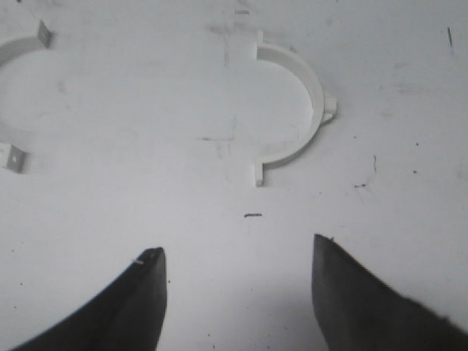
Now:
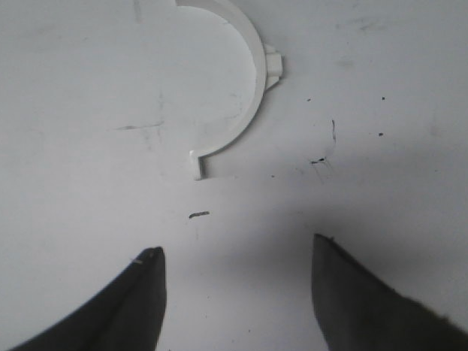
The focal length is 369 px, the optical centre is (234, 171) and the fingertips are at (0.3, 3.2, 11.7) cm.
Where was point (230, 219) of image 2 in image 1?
[280, 223]
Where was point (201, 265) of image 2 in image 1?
[249, 259]
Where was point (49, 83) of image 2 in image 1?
[148, 100]
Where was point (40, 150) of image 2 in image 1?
[131, 148]
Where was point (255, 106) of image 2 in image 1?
[311, 133]
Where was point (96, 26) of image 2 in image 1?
[192, 65]
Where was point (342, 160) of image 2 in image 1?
[381, 188]
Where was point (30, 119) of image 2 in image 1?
[128, 124]
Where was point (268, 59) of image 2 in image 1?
[326, 100]
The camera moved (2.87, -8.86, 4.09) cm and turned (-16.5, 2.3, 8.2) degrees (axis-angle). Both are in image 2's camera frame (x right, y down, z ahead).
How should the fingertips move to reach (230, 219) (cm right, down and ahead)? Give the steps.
In image 1: (280, 223)
Lens distortion: small
With the camera's turn undone = (280, 223) rotated by (16.5, -2.3, -8.2) degrees = (264, 110)
Shift in y = 110 − 219 = -109 px
Pixels from centre = 110 − 171 = -61 px
Depth = (focal length × move down − pixels from centre × move ahead) ÷ shift = (369 × (-8.86) − (-61) × 4.09) ÷ (-109) = (-3269.34 − (-249.49)) ÷ (-109) = -3019.85 ÷ (-109) = 27.7 cm
Right of the camera = (x − centre x) × depth ÷ focal length = (230 − 234) × 27.7 ÷ 369 = -0.3 cm
Down from the camera = (y − centre y) × depth ÷ focal length = (219 − 171) × 27.7 ÷ 369 = 3.6 cm
Offset = (right, down, depth) − fingertips = (-0.3, 3.6, 27.7) − (0.3, 3.2, 11.7) = (-0.6, 0.4, 16.0) cm
Would closing now pinch that exact spot? no
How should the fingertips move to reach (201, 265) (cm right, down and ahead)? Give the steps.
In image 1: (249, 259)
Lens distortion: small
With the camera's turn undone = (249, 259) rotated by (16.5, -2.3, -8.2) degrees = (238, 150)
Shift in y = 150 − 265 = -115 px
Pixels from centre = 150 − 171 = -21 px
Depth = (focal length × move down − pixels from centre × move ahead) ÷ shift = (369 × (-8.86) − (-21) × 4.09) ÷ (-115) = (-3269.34 − (-85.89)) ÷ (-115) = -3183.45 ÷ (-115) = 27.7 cm
Right of the camera = (x − centre x) × depth ÷ focal length = (201 − 234) × 27.7 ÷ 369 = -2.5 cm
Down from the camera = (y − centre y) × depth ÷ focal length = (265 − 171) × 27.7 ÷ 369 = 7.1 cm
Offset = (right, down, depth) − fingertips = (-2.5, 7.1, 27.7) − (0.3, 3.2, 11.7) = (-2.8, 3.9, 16.0) cm
Would closing now pinch that exact spot? no
